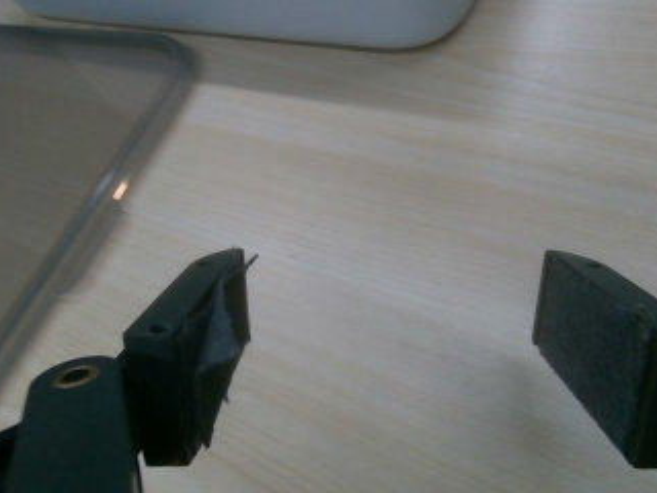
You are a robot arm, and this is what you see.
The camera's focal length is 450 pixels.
Which has the larger distance to the camera, the spot at (645, 25) or the spot at (370, 446)? Answer in a sentence. In terms of distance to the camera, between the spot at (645, 25) and the spot at (370, 446) the larger belongs to the spot at (645, 25).
Guess how far the spot at (327, 255) is from the lens. Answer in millimetres. A rough figure will do. Tell me briefly. The depth at the spot at (327, 255) is 168 mm.
what is distance of the spot at (543, 239) to the camera
Answer in millimetres. A rough figure will do. Answer in a sentence. Seen from the camera, the spot at (543, 239) lies at a depth of 146 mm.
Work out how far the spot at (354, 290) is from the camera's viewpoint. Answer in millimetres. A rough figure will do. Answer in a sentence. Along the camera's viewing axis, the spot at (354, 290) is 158 mm out.
Work out whether the spot at (97, 114) or the spot at (639, 116) is the more distant one. Answer in a sentence. From the camera's viewpoint, the farther of the spot at (97, 114) and the spot at (639, 116) is the spot at (97, 114).
